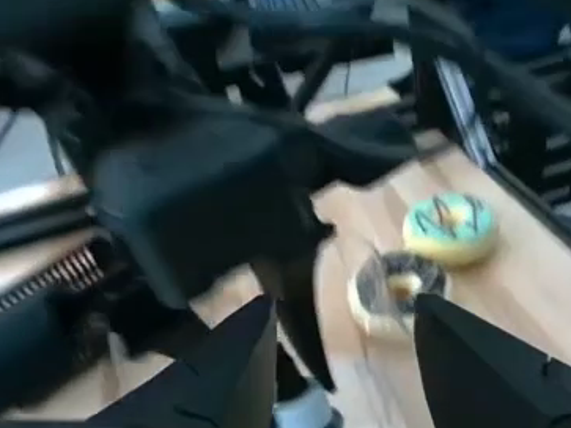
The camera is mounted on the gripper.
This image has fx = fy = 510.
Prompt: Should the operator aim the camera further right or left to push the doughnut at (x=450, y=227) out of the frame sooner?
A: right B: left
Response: B

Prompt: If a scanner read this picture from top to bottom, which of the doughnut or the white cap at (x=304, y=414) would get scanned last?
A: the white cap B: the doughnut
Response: A

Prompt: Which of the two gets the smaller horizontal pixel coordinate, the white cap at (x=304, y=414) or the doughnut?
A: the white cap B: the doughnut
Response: A

